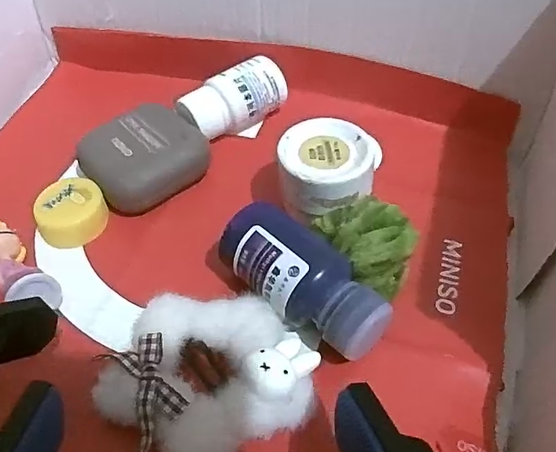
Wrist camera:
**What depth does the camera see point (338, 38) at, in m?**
0.217

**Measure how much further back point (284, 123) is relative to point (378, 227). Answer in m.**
0.073

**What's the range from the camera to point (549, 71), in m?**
0.185

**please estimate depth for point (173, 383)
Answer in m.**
0.128

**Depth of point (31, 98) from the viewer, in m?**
0.248

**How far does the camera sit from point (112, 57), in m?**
0.253

